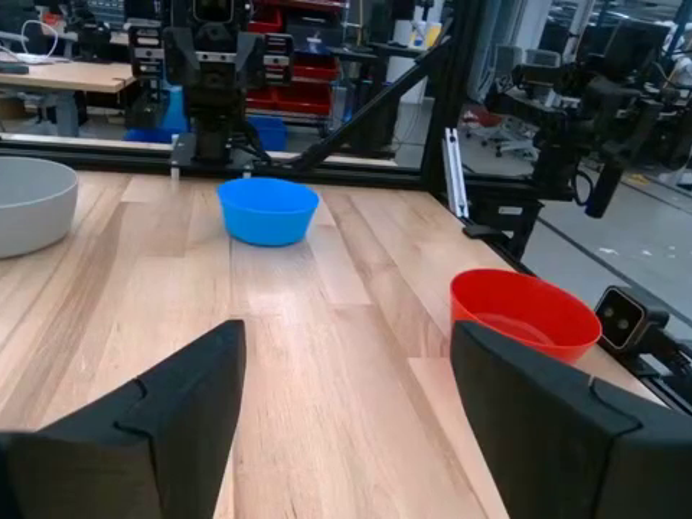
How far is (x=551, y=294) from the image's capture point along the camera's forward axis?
0.438 metres

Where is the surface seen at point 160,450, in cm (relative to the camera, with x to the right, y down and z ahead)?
(-2.4, 2.5, 5.9)

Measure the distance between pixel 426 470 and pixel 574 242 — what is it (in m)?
3.409

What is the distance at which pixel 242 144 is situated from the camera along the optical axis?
76.9 centimetres

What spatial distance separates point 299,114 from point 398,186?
14.247 ft

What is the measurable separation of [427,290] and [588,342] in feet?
0.574

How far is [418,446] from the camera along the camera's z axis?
0.306 m

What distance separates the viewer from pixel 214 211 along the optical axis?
0.601m

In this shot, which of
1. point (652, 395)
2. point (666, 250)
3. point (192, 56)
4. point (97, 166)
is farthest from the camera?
point (666, 250)

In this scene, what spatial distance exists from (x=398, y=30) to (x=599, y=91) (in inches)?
184.77

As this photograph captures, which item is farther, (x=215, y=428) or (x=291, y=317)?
(x=291, y=317)

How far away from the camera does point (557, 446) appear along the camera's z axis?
0.072 m

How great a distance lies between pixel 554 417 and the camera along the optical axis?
7.2 centimetres

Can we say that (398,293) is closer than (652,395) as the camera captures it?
No

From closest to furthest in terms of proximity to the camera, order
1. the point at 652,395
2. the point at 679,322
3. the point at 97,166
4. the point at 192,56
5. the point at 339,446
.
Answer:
the point at 339,446
the point at 652,395
the point at 192,56
the point at 97,166
the point at 679,322

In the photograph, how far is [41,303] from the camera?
36.2 centimetres

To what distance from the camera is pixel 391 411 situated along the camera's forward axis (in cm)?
32.9

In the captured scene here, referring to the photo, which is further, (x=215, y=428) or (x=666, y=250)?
(x=666, y=250)

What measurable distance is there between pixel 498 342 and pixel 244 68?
49.5cm

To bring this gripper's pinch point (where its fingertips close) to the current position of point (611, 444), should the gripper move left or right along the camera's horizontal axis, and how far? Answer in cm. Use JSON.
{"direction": "right", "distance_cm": 3.2}

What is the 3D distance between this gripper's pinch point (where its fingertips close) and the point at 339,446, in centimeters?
20.8

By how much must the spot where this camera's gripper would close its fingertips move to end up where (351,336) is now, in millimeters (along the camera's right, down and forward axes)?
(2, 46, 292)

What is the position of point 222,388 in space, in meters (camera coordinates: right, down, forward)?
(-0.023, 0.024, 0.086)

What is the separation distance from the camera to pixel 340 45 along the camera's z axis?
15.945 ft

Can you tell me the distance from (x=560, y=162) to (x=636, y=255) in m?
2.916

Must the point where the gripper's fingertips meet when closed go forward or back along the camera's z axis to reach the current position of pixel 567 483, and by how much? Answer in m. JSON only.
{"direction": "back", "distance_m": 0.040}

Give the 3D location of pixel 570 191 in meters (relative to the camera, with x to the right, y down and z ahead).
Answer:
(0.409, -0.126, 0.887)
